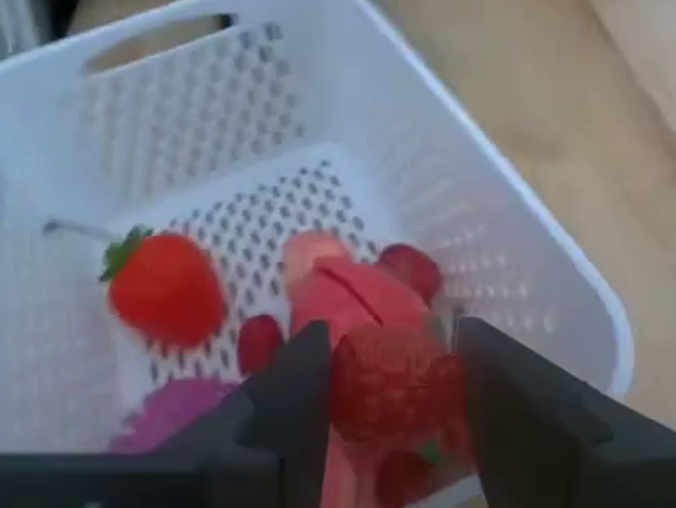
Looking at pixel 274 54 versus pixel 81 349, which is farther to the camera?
pixel 274 54

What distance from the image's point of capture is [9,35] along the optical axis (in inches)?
12.78

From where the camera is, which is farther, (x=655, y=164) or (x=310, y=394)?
(x=655, y=164)

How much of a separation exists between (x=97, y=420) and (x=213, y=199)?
0.111 meters

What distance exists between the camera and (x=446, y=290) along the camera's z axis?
0.195m

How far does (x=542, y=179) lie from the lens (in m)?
0.240

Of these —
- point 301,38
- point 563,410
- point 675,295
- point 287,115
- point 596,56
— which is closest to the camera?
point 563,410

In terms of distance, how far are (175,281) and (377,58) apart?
4.38 inches

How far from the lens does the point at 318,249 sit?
0.204m

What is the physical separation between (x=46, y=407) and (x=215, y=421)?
128 mm

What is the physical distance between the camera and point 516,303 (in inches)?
5.94

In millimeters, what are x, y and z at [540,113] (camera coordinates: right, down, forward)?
(102, -71, 264)

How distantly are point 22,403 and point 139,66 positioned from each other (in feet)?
0.435

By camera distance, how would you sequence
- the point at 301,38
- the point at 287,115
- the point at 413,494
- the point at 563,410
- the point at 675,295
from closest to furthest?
the point at 563,410 < the point at 413,494 < the point at 675,295 < the point at 301,38 < the point at 287,115

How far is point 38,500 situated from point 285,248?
177 mm

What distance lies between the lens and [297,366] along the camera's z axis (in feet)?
0.270

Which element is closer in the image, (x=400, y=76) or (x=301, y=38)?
(x=400, y=76)

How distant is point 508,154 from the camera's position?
9.90 inches

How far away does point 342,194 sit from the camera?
0.802ft

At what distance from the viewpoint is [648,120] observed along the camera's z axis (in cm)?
25.1

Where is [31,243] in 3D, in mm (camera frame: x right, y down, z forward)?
(-111, -4, 194)

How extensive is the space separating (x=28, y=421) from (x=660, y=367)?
20.6cm

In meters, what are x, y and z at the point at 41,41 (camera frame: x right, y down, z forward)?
(-0.186, -0.133, 0.332)
